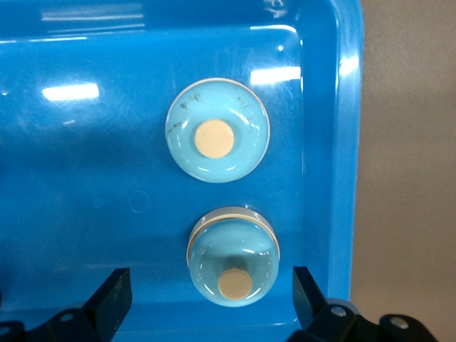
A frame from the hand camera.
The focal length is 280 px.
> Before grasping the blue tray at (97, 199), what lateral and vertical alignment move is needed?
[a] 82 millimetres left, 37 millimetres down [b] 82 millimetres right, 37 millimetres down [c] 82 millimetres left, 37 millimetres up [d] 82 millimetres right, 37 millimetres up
[c]
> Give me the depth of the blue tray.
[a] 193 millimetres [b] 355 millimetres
[a]
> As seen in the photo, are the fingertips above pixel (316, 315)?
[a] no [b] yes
[b]
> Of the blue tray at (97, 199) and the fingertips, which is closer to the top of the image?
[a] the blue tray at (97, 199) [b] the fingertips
[a]
